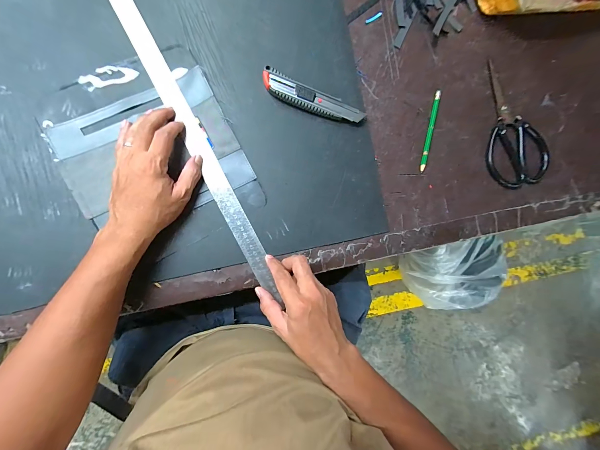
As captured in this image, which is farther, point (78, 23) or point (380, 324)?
point (380, 324)

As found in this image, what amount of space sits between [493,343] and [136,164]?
1695 millimetres

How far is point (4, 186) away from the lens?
0.332 m

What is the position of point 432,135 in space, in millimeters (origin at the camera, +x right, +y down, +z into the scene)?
(218, -147, 428)

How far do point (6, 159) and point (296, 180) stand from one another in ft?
1.224

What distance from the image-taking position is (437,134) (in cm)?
42.9

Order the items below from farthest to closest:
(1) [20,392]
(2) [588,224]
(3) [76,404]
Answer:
(2) [588,224] → (3) [76,404] → (1) [20,392]

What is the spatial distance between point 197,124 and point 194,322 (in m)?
0.308

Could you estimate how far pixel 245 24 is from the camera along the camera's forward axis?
39.4cm

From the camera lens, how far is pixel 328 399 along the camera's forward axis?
306 millimetres

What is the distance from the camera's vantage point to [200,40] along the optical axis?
377 millimetres

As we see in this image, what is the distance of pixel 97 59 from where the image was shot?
0.353 m

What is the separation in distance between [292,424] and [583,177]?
63.4 cm

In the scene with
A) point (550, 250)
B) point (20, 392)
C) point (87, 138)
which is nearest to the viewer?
point (20, 392)

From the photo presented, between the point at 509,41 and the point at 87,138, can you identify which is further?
the point at 509,41

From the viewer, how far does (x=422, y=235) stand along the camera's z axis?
1.367 ft

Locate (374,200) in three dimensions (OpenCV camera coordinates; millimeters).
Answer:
(117, -39, 409)

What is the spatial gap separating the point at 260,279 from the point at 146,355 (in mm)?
219

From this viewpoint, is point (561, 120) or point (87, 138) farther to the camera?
point (561, 120)

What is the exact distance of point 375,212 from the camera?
1.339ft

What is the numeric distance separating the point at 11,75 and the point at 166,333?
40.8 cm

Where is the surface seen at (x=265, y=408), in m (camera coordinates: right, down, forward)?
(-0.035, 0.186, 0.264)

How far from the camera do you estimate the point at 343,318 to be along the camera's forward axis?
0.483m
